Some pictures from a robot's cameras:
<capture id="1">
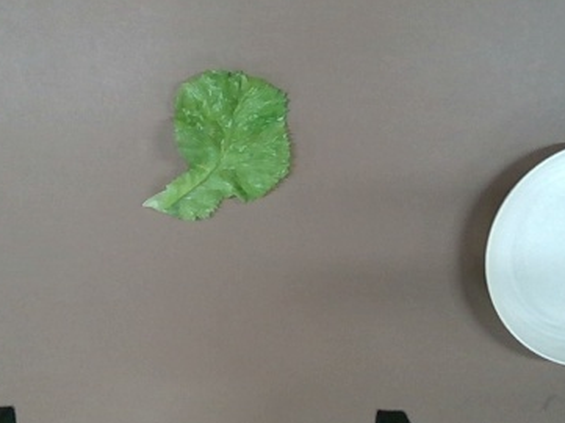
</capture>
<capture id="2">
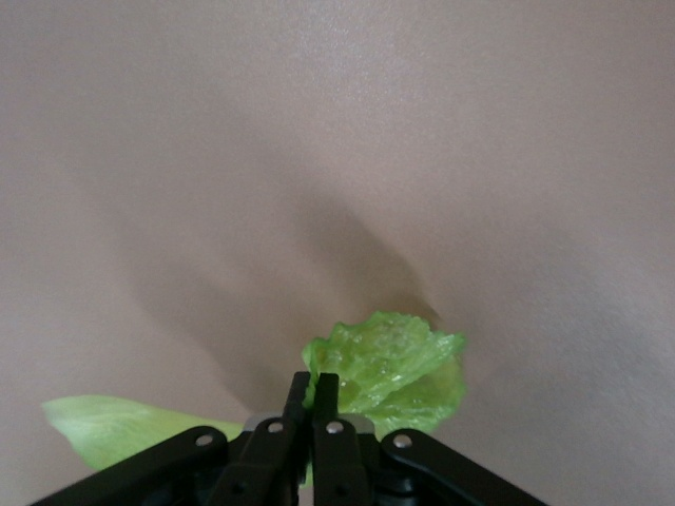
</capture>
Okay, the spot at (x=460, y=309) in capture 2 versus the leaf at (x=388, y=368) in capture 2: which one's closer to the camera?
The leaf at (x=388, y=368) in capture 2.
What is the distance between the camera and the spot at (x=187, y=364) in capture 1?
Roughly 24.7 inches.
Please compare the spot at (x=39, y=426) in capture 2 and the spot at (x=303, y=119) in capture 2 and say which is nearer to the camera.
The spot at (x=303, y=119) in capture 2.
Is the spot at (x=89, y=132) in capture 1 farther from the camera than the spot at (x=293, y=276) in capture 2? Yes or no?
Yes.
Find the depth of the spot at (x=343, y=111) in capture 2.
Roughly 7.6 inches.
